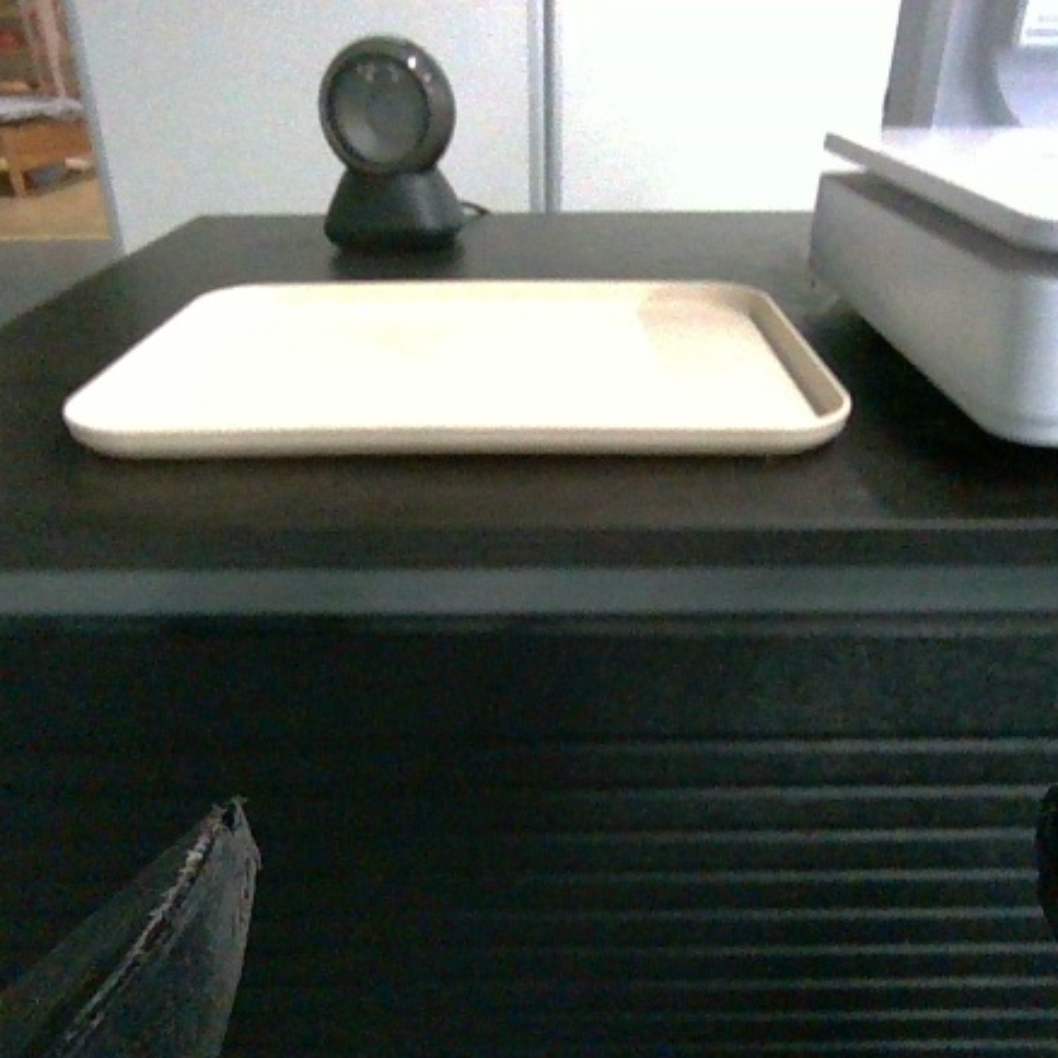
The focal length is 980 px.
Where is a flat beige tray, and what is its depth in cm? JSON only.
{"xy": [462, 365], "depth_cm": 45.4}
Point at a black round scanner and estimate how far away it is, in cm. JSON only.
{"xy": [392, 141], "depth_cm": 66.2}
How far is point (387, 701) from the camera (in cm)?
33.5
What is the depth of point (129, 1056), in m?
0.07
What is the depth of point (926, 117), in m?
0.61
